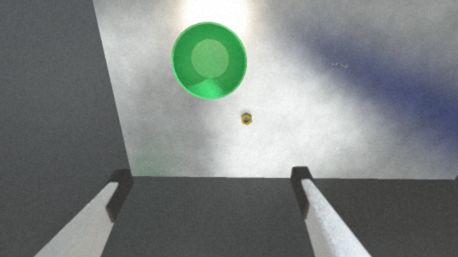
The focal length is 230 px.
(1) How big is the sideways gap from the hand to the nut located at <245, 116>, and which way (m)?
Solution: About 0.04 m right, I think.
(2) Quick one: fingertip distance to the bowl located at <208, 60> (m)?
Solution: My estimate: 0.29 m.
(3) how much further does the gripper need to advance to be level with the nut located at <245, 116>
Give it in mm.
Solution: 290 mm or so.
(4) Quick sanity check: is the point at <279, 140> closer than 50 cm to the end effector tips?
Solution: Yes.
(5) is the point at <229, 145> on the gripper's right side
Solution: Yes.
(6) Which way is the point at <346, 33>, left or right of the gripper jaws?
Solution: Right, as far as I can tell.
